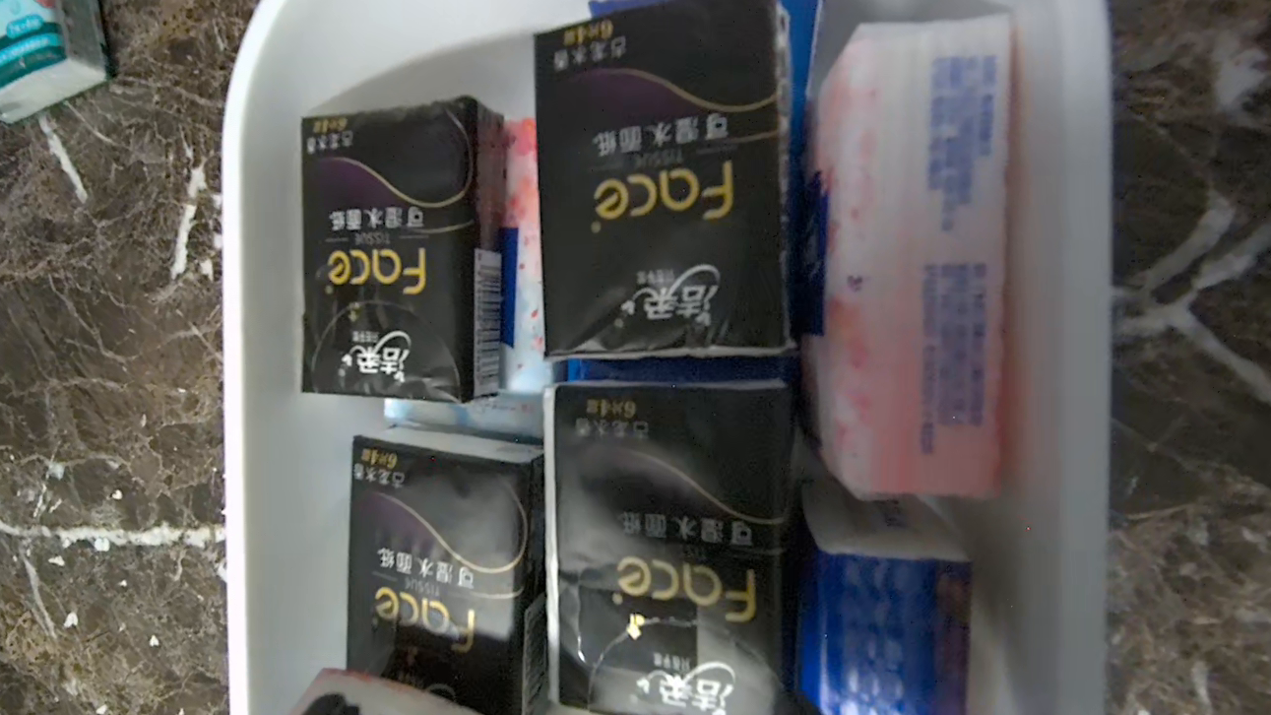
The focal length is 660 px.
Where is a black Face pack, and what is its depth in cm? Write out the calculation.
Location: (662, 85)
Edges: (539, 173), (787, 166)
Size in the image = √((787 − 539)² + (173 − 166)²) = 248 px
Physical size ≈ 4.7 cm
Distance from the camera = focal length × physical size / size in the image = 660 × 4.7 / 248 = 12.5 cm
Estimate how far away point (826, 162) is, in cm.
12.2
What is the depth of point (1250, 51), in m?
0.139
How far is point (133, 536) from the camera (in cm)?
25.4
